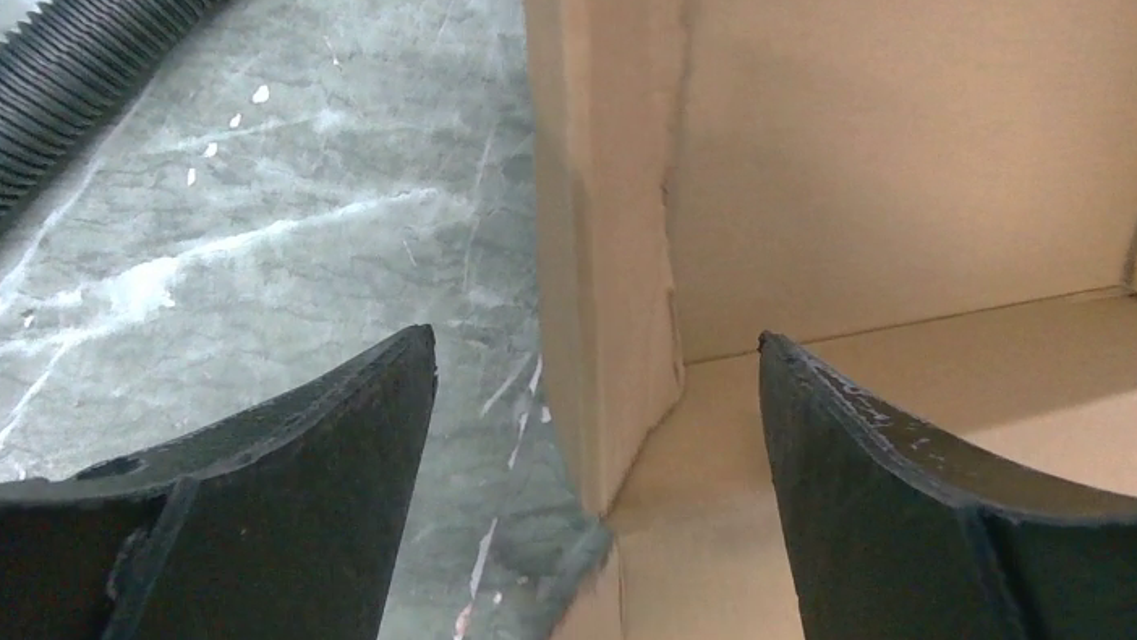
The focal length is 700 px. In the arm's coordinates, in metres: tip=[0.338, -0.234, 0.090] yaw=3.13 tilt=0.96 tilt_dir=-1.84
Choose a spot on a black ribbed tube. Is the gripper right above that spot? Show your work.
Black ribbed tube: pixel (47, 88)
Spot straight below the gripper: (520, 322)
Error right in the picture ≈ -0.120 m
Error up in the picture ≈ 0.058 m
Picture right, in the arm's axes = (cos(yaw), sin(yaw)) = (cos(3.13), sin(3.13)) = (-1.000, 0.012)
Picture up, in the arm's axes = (-sin(yaw), cos(yaw)) = (-0.012, -1.000)
Move = error right * picture right + error up * picture up = -0.120 * (-1.000, 0.012) + 0.058 * (-0.012, -1.000) = (0.119, -0.059) m
Goal = tip + move = (0.338, -0.234) + (0.119, -0.059) = (0.457, -0.293) m
Length of the move = sqrt(0.119^2 + (-0.059)^2) = 0.133 m
Lined up (within 0.02 m)? 0.133 >= 0.02, so no
